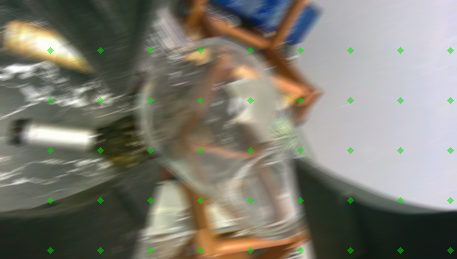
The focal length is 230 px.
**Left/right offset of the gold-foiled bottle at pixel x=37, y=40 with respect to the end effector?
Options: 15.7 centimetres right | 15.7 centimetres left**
15.7 centimetres left

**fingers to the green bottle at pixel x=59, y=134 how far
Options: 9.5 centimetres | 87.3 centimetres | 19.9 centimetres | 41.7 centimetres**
19.9 centimetres

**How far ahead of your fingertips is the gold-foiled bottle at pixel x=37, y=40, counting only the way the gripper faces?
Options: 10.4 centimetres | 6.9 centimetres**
10.4 centimetres

